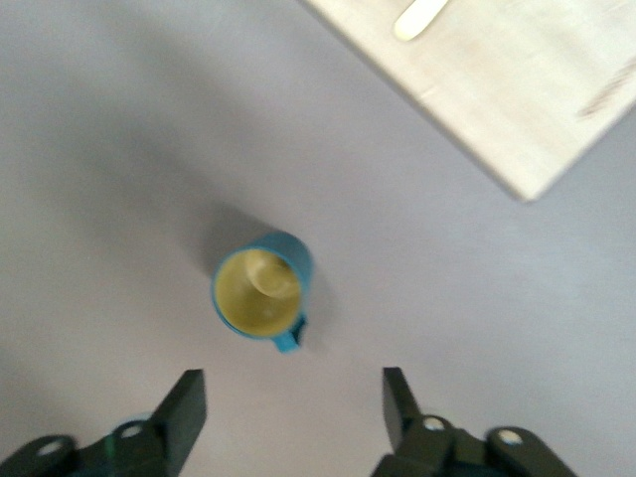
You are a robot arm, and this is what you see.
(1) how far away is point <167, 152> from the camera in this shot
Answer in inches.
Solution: 15.6 inches
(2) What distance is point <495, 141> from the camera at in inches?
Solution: 14.2 inches
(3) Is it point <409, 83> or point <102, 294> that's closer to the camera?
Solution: point <409, 83>
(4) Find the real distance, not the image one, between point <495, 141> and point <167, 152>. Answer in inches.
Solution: 12.8 inches
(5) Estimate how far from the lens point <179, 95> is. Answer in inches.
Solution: 15.2 inches
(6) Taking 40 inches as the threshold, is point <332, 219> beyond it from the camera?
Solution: no
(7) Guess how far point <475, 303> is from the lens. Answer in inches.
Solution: 15.9 inches
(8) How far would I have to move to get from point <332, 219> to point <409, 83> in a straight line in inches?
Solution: 5.9 inches
